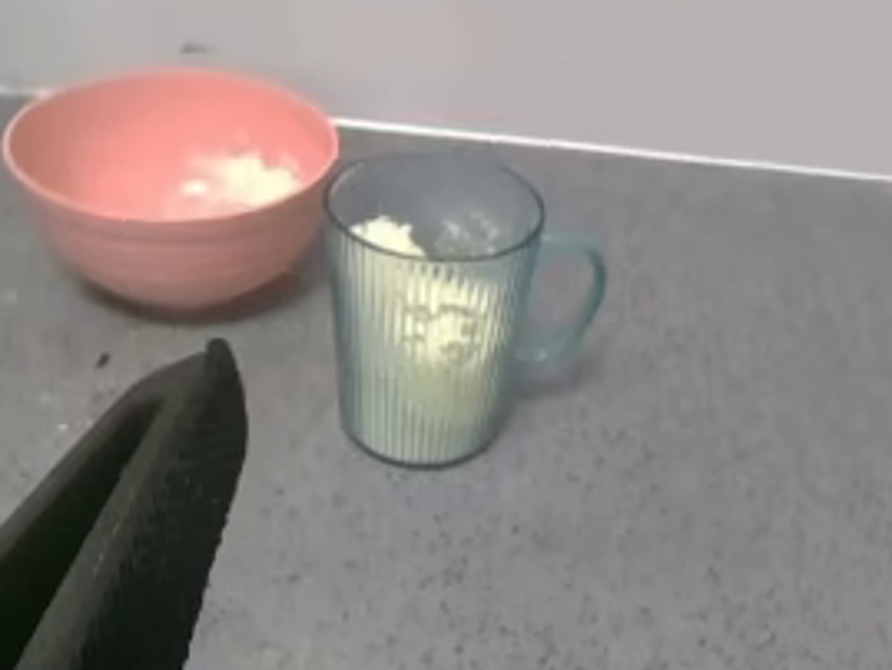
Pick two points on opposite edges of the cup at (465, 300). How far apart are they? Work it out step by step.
True span ≈ 12.4 cm
Endpoints: (465, 157), (465, 459)
Apparent span = 459 − 157 = 302 px
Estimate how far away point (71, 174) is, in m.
0.517
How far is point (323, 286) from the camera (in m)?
0.549
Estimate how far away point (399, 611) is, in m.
0.400
